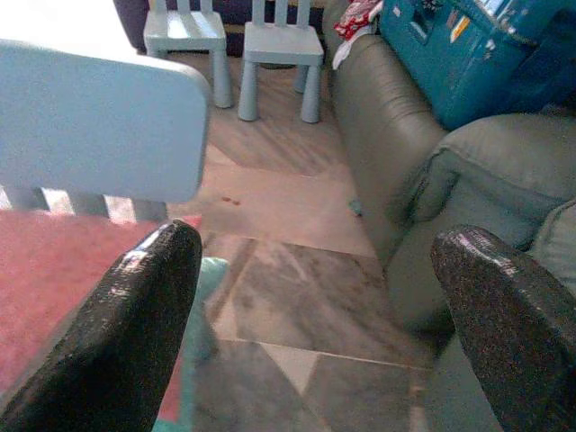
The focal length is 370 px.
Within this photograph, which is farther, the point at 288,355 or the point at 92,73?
the point at 288,355

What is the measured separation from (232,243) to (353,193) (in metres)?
0.470

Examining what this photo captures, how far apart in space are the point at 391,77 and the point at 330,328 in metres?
0.659

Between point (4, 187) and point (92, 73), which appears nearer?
point (92, 73)

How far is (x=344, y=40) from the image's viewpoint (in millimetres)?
1222

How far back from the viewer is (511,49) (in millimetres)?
581

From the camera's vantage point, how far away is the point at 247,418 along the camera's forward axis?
0.794m

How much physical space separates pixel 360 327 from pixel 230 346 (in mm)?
333

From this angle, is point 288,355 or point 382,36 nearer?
point 288,355

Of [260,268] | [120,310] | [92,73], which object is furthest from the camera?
[260,268]

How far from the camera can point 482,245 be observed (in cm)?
8.4

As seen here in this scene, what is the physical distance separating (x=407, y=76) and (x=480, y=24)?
285 millimetres

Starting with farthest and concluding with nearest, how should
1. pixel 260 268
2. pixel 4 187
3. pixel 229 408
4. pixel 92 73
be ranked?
1. pixel 260 268
2. pixel 229 408
3. pixel 4 187
4. pixel 92 73

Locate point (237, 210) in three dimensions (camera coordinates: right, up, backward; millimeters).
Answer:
(-175, 14, -1182)

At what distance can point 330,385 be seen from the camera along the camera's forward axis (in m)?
0.854

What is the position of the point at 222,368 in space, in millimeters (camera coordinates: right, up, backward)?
(-160, -357, -853)

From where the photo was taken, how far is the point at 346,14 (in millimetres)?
1175

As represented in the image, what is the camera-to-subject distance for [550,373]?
0.062 meters

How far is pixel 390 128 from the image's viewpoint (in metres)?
0.849

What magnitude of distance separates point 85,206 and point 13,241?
4.07 inches

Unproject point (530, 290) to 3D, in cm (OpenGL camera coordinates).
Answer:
(4.4, -1.4, -6.8)

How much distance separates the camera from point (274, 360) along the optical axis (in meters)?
0.877

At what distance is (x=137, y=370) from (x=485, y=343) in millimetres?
71
